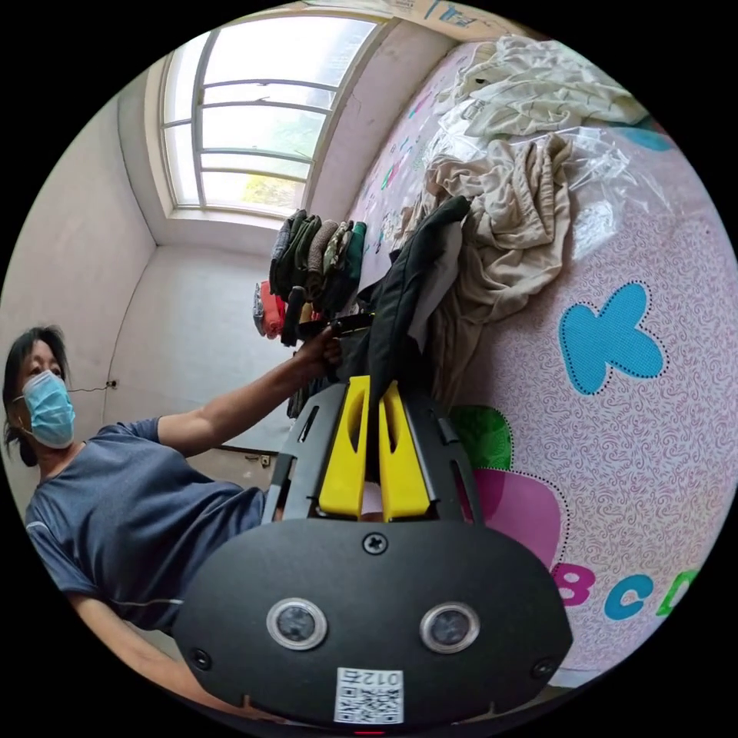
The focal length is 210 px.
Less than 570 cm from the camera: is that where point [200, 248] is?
Yes
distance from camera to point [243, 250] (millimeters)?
2840 mm, roughly.
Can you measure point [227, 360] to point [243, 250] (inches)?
Somewhere around 73.2 in.
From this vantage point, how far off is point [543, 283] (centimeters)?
Close to 18.2 cm.
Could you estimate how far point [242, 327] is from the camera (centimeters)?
It's roughly 278.6 cm from the lens.
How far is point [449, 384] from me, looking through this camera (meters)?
That's 0.317 m.
